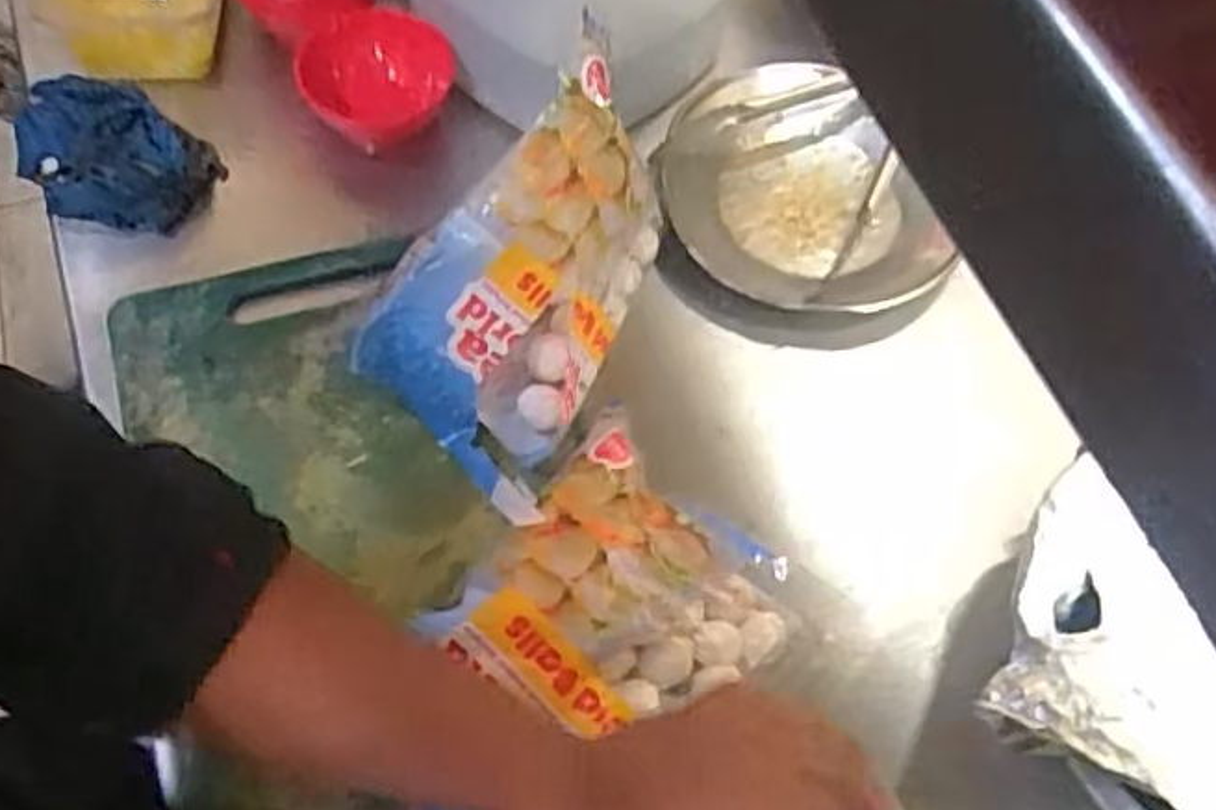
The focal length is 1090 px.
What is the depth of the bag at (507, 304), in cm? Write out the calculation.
Edge pixels: (598, 41), (380, 389)
Physical size ≈ 23.1 cm
Apparent size = √((598 - 380)² + (389 - 41)²) = 411 px
Distance from the camera = focal length · physical size / apparent size = 1090 · 23.1 / 411 = 61.3 cm
